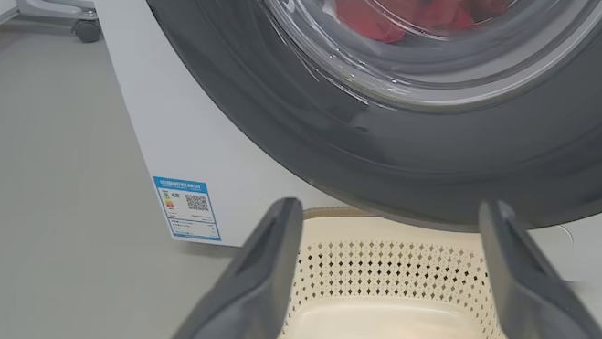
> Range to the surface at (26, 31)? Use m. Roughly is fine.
It's about 1.27m away.
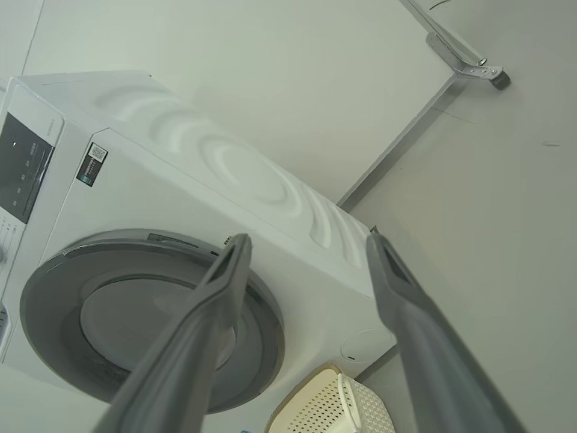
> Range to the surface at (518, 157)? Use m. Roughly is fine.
It's about 0.67m away.
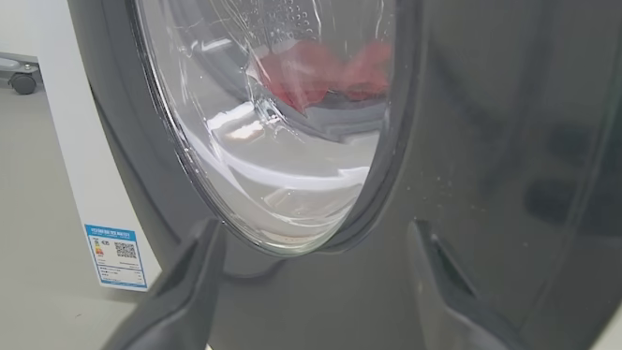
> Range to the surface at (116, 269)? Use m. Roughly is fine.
It's about 0.62m away.
